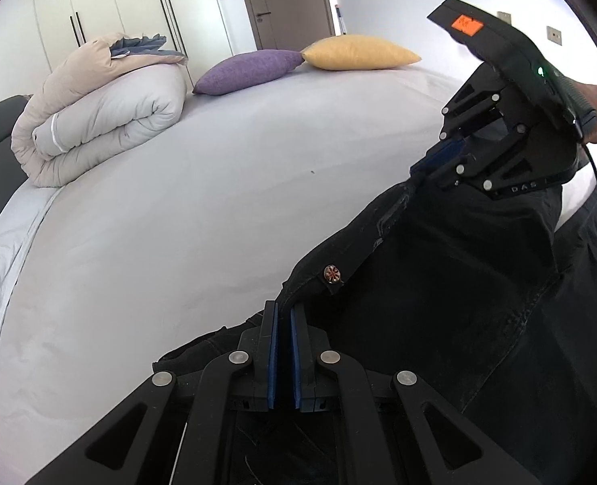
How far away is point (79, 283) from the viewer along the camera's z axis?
256 millimetres

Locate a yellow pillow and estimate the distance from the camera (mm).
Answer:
(359, 54), 652 mm

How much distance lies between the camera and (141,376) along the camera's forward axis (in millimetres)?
167

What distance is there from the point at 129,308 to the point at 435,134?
51.7cm

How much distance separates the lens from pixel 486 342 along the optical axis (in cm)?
13.8

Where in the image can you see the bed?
[170, 227]

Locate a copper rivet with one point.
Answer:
(332, 273)

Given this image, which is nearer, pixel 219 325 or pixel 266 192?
pixel 219 325

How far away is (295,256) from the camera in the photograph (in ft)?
0.769

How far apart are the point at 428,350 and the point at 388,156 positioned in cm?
26.7

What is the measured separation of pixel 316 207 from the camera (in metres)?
0.274

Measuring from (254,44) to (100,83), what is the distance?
7.432ft

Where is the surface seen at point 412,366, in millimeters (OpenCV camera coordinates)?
(79, 84, 144)

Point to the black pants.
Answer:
(451,299)

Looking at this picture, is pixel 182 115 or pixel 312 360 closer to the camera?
pixel 312 360

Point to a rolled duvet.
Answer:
(101, 114)

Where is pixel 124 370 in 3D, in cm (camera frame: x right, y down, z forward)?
(-16.5, 12.2, 17.2)

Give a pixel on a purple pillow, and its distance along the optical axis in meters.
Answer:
(250,72), 0.708 meters

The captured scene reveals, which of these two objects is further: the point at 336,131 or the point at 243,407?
the point at 336,131

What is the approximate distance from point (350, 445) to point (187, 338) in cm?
18.7

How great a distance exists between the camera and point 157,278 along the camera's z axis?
0.793 ft

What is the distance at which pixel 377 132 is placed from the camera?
37.9 centimetres

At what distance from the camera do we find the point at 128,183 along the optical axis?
41.9 centimetres
